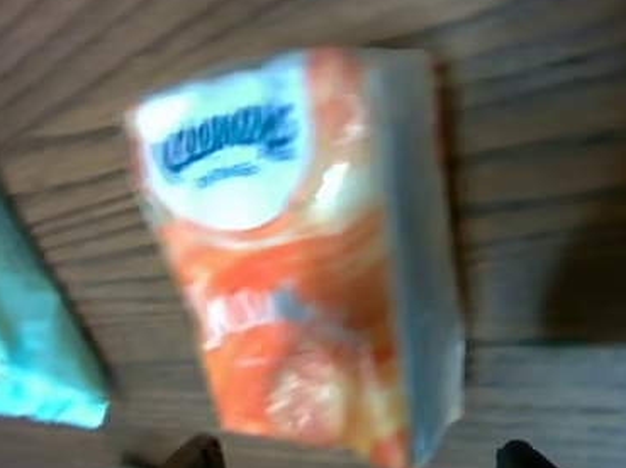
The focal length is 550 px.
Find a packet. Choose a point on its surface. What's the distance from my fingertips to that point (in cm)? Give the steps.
Where the fingertips would meet: pixel (363, 465), depth ≈ 9.5 cm
Packet: pixel (294, 258), depth ≈ 9.0 cm
Ahead = object depth - fingertip depth = 9.0 - 9.5 = -0.5 cm
Right of the fingertips ≈ -1.1 cm
Down from the fingertips ≈ -3.6 cm
Straight-line distance = √(ahead² + right² + down²) = √((-0.5)² + (-1.1)² + (-3.6)²) = 3.8 cm
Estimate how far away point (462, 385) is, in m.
0.119
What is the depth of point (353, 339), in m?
0.093
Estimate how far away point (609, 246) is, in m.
0.096
